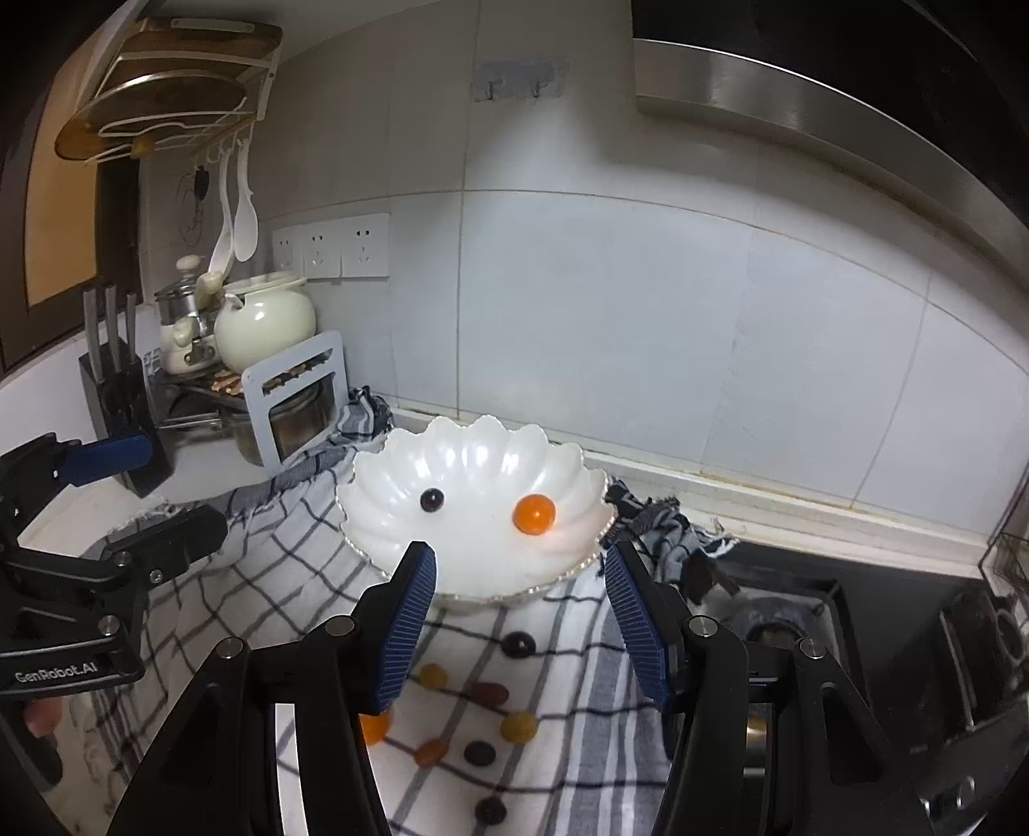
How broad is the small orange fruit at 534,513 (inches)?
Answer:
1.9
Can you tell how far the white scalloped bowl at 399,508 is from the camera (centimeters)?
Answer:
43.5
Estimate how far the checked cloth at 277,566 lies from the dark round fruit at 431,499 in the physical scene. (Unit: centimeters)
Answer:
19.6
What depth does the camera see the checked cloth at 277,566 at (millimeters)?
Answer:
357
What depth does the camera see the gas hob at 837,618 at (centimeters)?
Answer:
26.8
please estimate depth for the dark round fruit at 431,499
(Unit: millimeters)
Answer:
438
